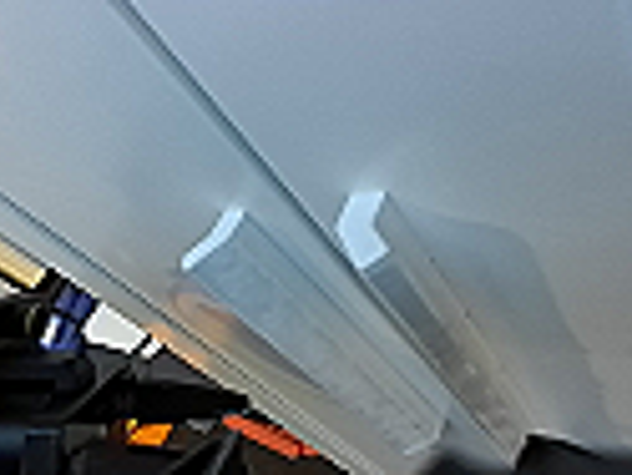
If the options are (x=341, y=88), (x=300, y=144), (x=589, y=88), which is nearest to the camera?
(x=589, y=88)

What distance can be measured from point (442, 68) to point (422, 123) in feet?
0.051

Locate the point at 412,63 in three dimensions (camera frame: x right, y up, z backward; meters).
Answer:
(0.021, 0.038, -0.096)

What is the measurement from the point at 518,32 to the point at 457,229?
6.0cm

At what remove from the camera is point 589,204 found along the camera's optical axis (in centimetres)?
10.7

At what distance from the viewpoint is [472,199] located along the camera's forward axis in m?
0.120

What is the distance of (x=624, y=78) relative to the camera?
0.270 feet

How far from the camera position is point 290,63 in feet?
0.354

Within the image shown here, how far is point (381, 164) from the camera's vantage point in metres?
0.122

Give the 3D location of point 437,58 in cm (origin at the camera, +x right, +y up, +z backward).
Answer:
(2.5, 3.8, -9.3)

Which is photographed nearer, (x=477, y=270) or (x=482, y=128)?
(x=482, y=128)

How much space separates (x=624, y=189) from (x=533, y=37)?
43 mm

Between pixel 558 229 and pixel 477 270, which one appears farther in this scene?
pixel 477 270

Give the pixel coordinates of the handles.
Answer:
[310,315]

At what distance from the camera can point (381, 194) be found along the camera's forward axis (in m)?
0.130

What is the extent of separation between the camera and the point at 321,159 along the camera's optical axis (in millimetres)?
130

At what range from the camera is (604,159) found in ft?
0.316
